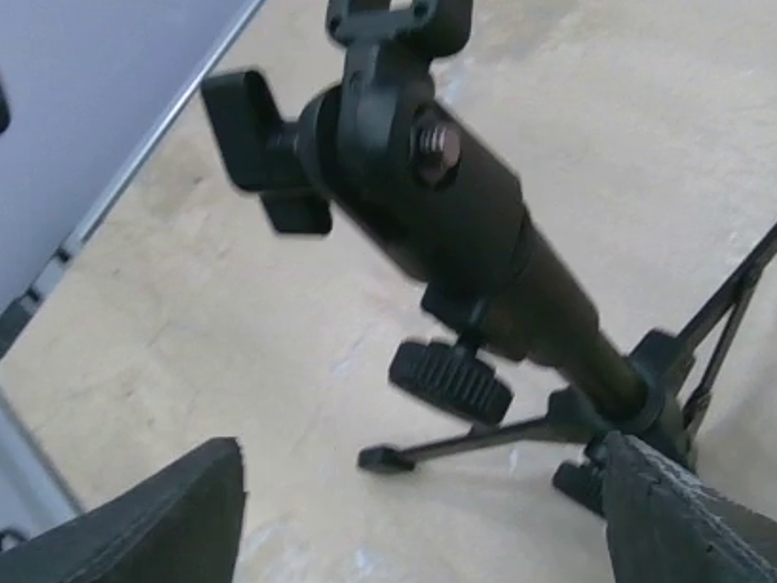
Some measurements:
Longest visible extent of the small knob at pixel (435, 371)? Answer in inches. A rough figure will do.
1 in
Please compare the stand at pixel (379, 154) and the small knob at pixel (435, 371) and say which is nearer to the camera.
the stand
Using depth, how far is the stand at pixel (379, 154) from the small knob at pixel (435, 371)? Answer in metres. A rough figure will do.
0.05 m
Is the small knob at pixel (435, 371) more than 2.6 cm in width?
no
